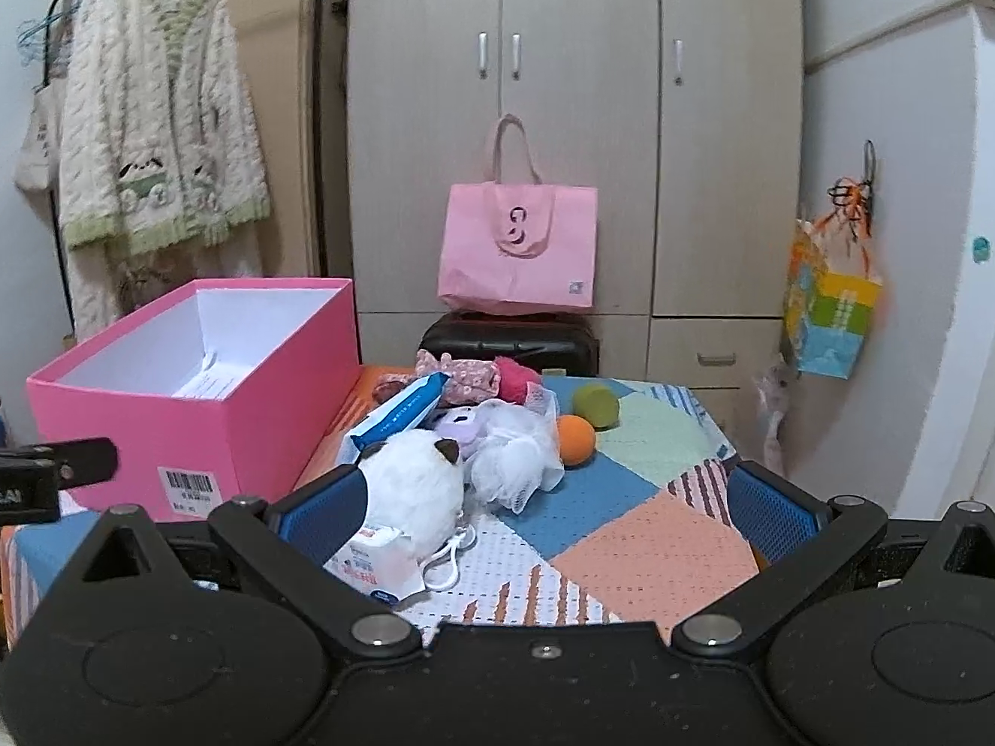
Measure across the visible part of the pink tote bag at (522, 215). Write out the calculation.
Physical size: about 31.4 cm
Edges: (447, 210), (596, 221)
Size in the image = sqrt((596 - 447)^2 + (221 - 210)^2) = 149 px
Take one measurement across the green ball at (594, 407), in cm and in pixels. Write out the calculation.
Physical size: about 4.2 cm
Edges: (572, 407), (619, 407)
Size in the image = 619 - 572 = 47 px
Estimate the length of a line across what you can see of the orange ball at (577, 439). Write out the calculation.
Physical size: about 4.0 cm
Edges: (575, 415), (580, 465)
Size in the image = sqrt((580 - 575)^2 + (465 - 415)^2) = 50 px
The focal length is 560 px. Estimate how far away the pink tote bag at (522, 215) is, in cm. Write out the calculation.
Distance from the camera = focal length * physical size / size in the image = 560 * 31.4 / 149 = 118.0 cm
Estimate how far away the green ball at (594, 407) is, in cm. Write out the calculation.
Distance from the camera = focal length * physical size / size in the image = 560 * 4.2 / 47 = 50.0 cm
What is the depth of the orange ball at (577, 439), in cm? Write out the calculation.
Distance from the camera = focal length * physical size / size in the image = 560 * 4.0 / 50 = 44.8 cm
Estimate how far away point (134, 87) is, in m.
0.825
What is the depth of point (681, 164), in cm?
119.2
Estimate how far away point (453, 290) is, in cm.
113.4
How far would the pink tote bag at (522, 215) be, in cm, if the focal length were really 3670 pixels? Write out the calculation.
Distance from the camera = focal length * physical size / size in the image = 3670 * 31.4 / 149 = 773.4 cm
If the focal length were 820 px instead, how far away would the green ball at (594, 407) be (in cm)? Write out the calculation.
Distance from the camera = focal length * physical size / size in the image = 820 * 4.2 / 47 = 73.3 cm
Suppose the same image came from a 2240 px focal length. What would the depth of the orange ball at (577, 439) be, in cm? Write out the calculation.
Distance from the camera = focal length * physical size / size in the image = 2240 * 4.0 / 50 = 179.2 cm
